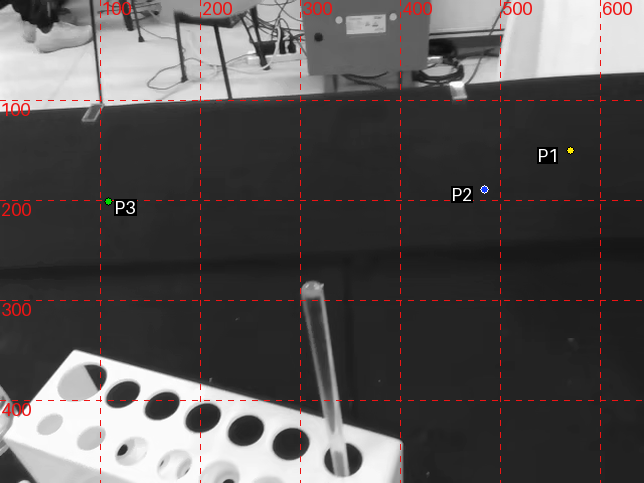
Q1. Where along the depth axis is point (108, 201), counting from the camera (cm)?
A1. 69.4

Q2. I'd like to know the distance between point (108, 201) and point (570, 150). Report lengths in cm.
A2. 52.6

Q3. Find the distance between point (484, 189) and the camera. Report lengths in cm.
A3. 66.4

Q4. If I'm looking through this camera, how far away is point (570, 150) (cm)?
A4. 70.7

